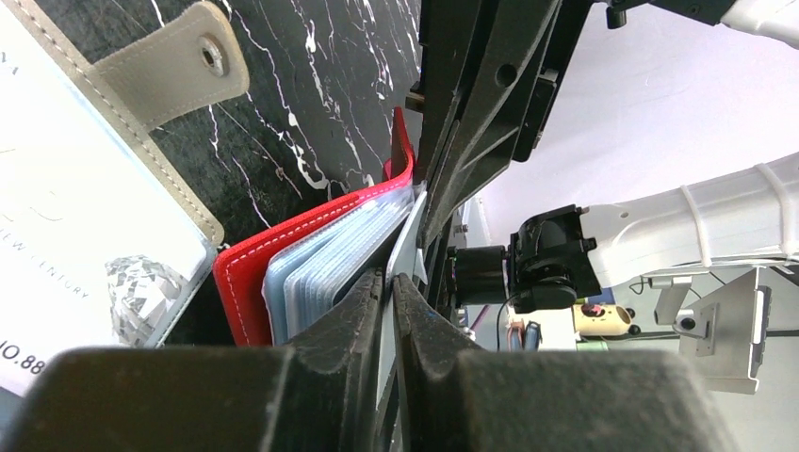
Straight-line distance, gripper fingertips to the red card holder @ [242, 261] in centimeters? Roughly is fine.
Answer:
5 cm away.
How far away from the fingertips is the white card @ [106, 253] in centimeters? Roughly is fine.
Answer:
My estimate: 9 cm.
